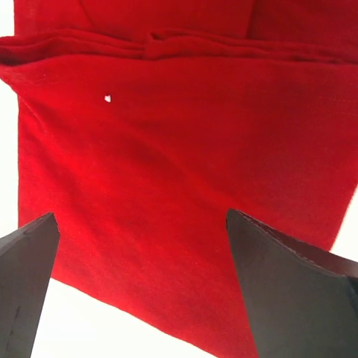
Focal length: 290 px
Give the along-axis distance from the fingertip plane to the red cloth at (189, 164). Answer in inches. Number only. 1.9
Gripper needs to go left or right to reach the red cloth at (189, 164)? right
